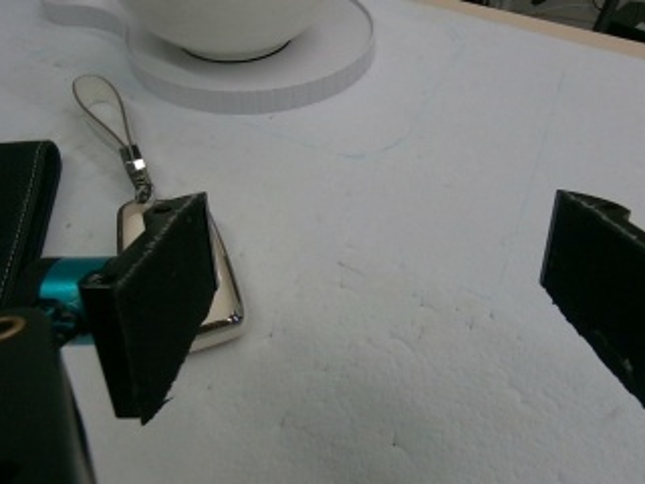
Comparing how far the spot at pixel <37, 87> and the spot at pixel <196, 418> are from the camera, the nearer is the spot at pixel <196, 418>.
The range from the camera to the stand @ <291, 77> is 25.7 cm.
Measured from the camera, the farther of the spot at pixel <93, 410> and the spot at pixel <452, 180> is the spot at pixel <452, 180>.
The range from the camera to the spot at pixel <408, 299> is 17.5 cm.
